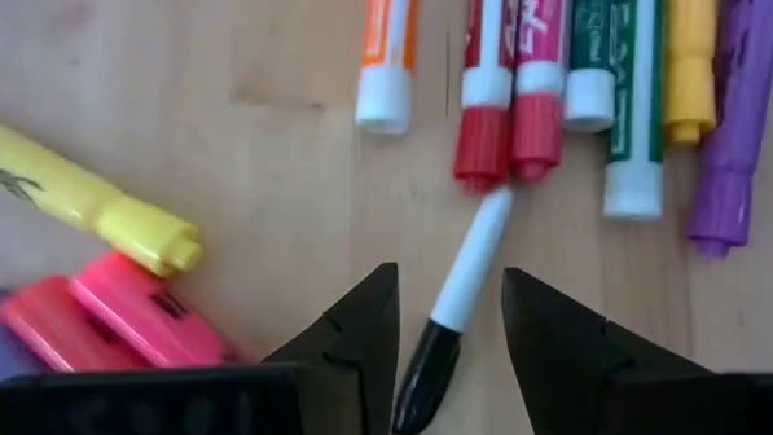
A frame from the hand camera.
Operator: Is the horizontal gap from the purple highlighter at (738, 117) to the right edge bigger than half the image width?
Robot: no
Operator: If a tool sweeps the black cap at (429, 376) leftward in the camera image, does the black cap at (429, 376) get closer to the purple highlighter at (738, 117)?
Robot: no
